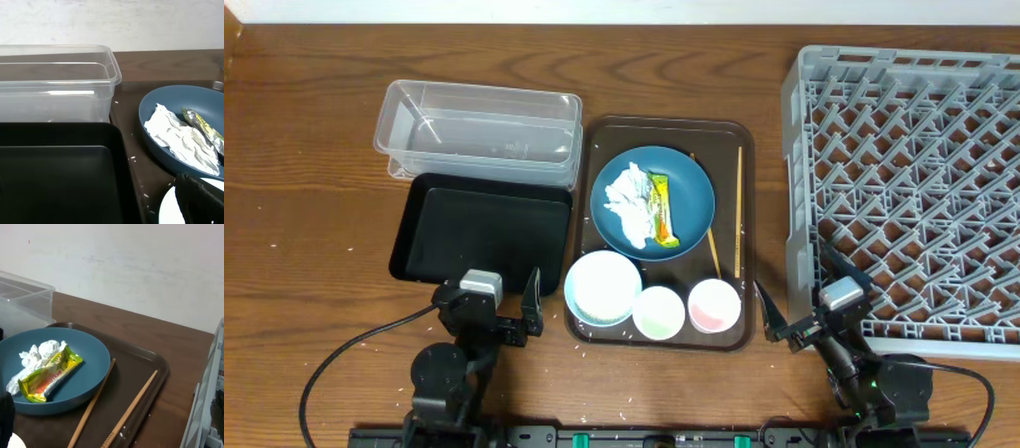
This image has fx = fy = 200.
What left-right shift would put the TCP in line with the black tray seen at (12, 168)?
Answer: 0.10 metres left
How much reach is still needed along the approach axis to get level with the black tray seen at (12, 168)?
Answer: 0.14 metres
